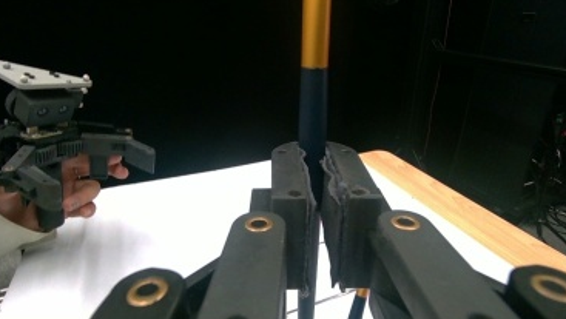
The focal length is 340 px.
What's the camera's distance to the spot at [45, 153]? 12.0 in.
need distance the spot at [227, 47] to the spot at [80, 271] 32.6 in.
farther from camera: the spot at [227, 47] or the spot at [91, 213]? The spot at [227, 47].
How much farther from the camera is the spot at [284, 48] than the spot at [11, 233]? 30.6 in.
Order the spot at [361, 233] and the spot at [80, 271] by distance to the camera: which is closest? The spot at [361, 233].
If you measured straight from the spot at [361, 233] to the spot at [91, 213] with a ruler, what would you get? 14.8 in.
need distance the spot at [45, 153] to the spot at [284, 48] 36.3 in.
